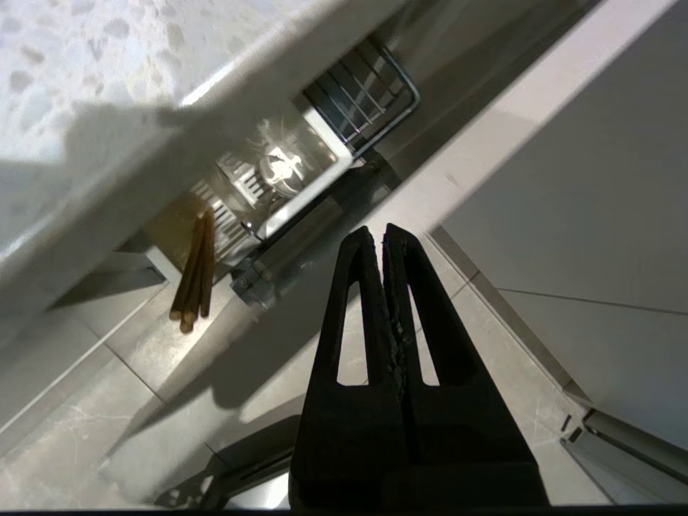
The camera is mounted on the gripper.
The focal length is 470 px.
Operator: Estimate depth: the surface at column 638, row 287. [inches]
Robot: 21.0
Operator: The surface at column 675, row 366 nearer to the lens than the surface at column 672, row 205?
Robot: Nope
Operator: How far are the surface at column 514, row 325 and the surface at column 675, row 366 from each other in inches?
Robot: 14.5
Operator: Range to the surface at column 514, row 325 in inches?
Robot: 37.9
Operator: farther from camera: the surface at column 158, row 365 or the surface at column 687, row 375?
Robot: surface at column 158, row 365
